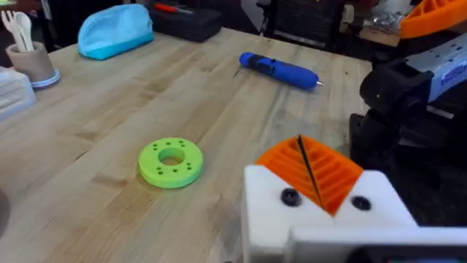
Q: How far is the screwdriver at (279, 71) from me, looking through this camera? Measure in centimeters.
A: Looks like 63 centimeters.
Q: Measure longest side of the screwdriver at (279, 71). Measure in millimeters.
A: Around 209 millimeters long.
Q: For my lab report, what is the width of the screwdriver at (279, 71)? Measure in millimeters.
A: Somewhere near 44 millimeters.
